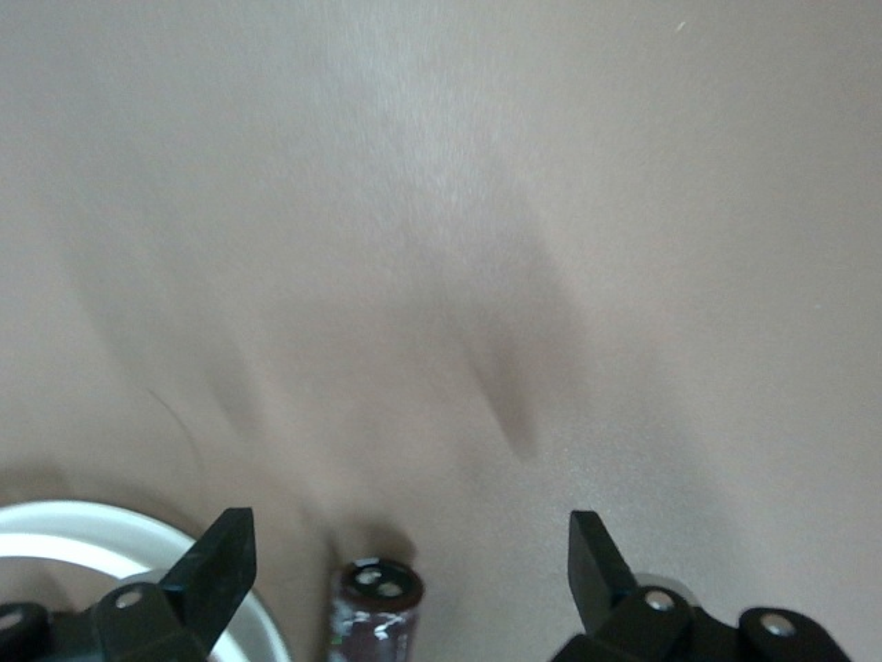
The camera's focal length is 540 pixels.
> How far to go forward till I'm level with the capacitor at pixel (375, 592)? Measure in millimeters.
It's 6 millimeters.
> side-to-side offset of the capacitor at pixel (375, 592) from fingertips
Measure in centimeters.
Maybe 1.2 centimeters to the left.
